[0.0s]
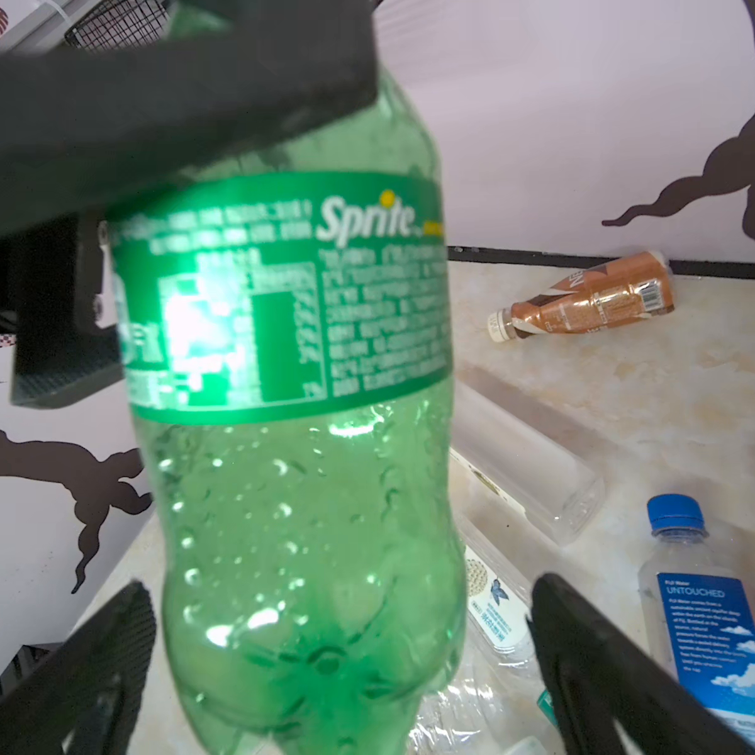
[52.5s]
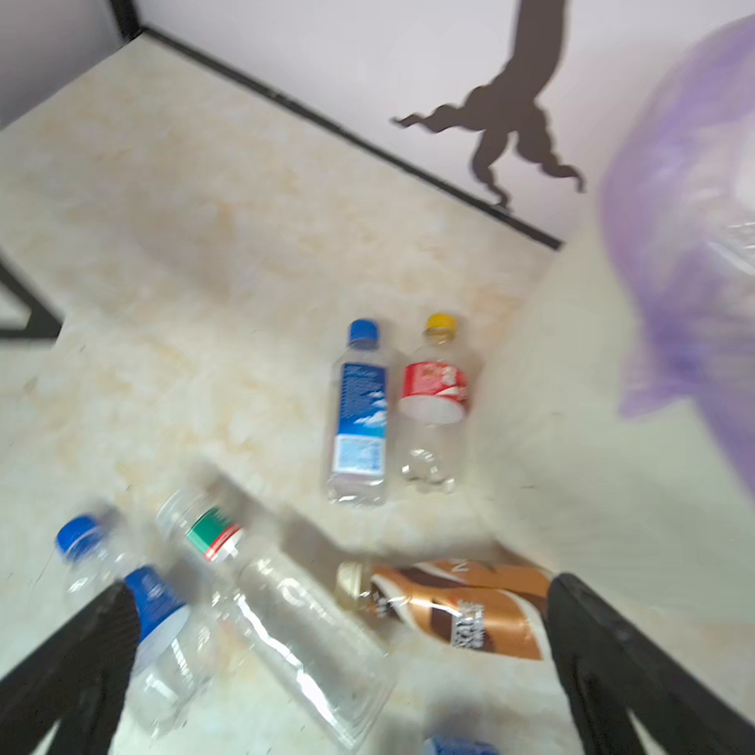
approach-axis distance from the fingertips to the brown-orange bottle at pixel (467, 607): 5.2in.
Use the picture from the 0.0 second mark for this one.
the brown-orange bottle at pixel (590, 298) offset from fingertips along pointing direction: 12.5in.
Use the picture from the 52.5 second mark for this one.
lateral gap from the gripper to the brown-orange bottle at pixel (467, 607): Right 3.7in.
